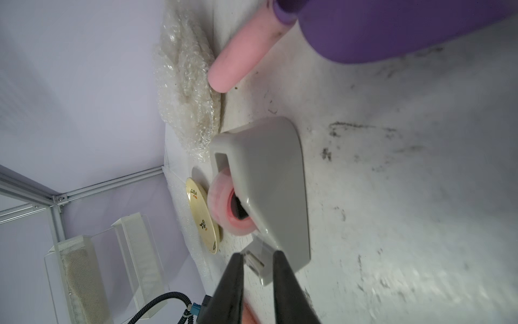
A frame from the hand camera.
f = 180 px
1. Aligning with the grey tape dispenser at (269, 182). Lateral correction? Vertical correction?
8 millimetres right and 20 millimetres up in the gripper's own frame.
2. Sideways adjustment for the cream plate at (203, 215)?
128 millimetres left, more or less.
3. How far ahead of your fingertips is the cream plate at (203, 215), counting only the way the gripper faces?
Roughly 266 millimetres.
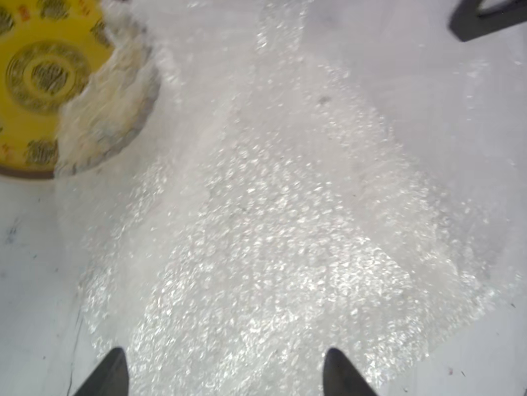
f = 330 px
4. Aligning with the stacked dinner plates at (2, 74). Lateral correction? Vertical correction?
160 millimetres left and 43 millimetres up in the gripper's own frame.
5. How far ahead of your fingertips is the stacked dinner plates, counting only the way the gripper faces?
Roughly 176 millimetres.
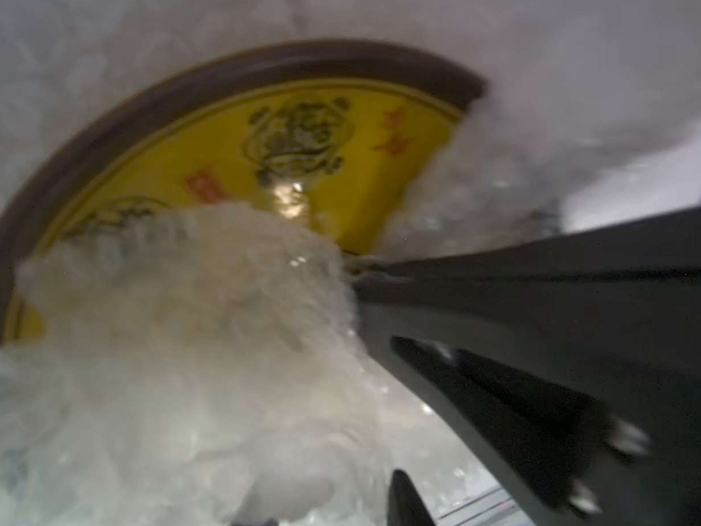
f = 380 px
6. Aligning with the yellow dinner plate at (320, 172). Lateral correction? Vertical correction?
5 millimetres left and 67 millimetres up in the gripper's own frame.
7. How far ahead of your fingertips is the yellow dinner plate at (320, 172), counting only the way the gripper faces?
Roughly 30 millimetres.
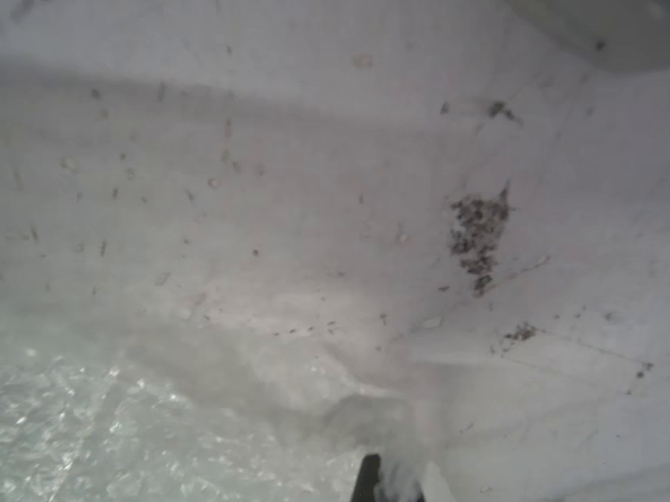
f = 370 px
8. How far ahead of your fingertips is the wrap at (64, 456), counting only the way the gripper faces?
Roughly 23 millimetres.
